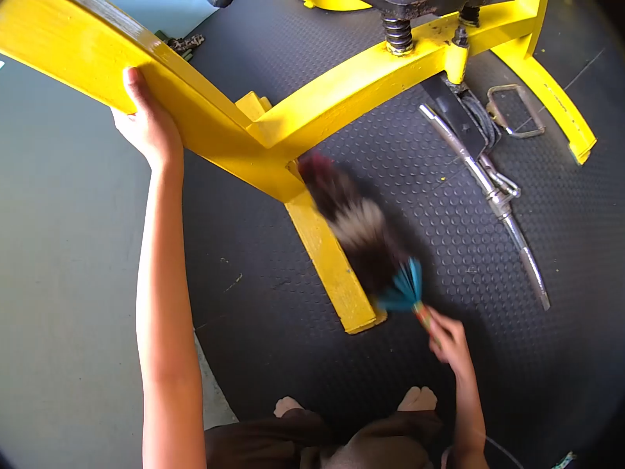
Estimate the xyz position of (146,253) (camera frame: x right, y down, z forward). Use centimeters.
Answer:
(-14.4, 1.7, 17.5)

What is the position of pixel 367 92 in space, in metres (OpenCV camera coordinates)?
(0.077, -0.189, 0.278)

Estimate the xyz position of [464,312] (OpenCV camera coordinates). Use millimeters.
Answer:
(299, 152, 387)

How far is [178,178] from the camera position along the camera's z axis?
20.0 cm

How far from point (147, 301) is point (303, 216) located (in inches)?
12.92

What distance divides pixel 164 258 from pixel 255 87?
2.198 feet

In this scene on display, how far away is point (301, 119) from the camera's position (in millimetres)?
289

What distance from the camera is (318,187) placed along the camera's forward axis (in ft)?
1.457

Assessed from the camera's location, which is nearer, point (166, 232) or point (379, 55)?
point (166, 232)

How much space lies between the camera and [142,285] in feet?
0.558

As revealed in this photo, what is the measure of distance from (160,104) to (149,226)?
0.109m

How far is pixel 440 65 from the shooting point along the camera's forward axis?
0.268 metres

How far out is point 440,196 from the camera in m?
0.428

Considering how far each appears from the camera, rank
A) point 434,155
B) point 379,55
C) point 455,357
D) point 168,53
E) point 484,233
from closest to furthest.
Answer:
point 168,53 → point 379,55 → point 455,357 → point 484,233 → point 434,155

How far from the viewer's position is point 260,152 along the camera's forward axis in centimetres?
29.4

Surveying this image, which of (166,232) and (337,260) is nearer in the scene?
(166,232)

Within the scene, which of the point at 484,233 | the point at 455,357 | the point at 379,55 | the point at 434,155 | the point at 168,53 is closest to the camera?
the point at 168,53

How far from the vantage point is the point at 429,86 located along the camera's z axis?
1.271 ft

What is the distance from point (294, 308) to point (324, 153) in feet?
1.161

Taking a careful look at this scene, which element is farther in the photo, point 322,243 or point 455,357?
point 322,243

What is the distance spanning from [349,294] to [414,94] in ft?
1.553

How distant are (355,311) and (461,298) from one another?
8.50 inches

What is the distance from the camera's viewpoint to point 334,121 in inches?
12.03
